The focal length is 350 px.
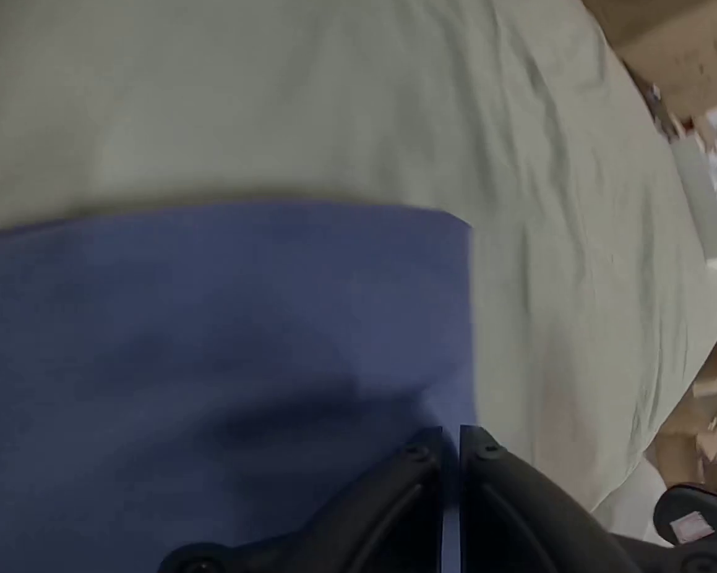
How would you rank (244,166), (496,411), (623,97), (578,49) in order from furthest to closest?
(623,97)
(578,49)
(496,411)
(244,166)

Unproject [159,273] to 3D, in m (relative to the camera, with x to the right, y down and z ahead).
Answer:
(-0.066, -0.004, 0.107)

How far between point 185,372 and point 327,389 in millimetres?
49

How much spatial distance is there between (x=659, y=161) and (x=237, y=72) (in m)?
0.585

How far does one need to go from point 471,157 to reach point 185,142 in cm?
14.6

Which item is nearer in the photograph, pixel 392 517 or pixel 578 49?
pixel 392 517

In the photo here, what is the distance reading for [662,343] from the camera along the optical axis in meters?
0.257

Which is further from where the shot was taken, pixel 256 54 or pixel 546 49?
pixel 546 49

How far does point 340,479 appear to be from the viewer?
0.116m

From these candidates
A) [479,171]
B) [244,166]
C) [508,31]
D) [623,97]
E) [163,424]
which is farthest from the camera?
[623,97]

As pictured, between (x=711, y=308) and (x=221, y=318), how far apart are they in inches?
28.04

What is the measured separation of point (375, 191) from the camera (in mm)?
153

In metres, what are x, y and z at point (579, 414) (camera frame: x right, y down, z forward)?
(0.135, 0.083, 0.180)

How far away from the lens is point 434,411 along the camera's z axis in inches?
5.44

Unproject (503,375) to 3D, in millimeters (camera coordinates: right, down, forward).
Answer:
(70, 45, 160)

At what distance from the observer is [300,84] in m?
0.149

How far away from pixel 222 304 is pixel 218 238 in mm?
22

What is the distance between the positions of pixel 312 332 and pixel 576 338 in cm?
16.7

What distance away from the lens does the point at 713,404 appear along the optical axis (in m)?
0.711

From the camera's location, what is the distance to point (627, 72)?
0.446 meters

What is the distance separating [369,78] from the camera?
166 mm

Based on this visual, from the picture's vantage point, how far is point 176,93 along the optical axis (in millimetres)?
124

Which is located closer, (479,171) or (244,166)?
(244,166)
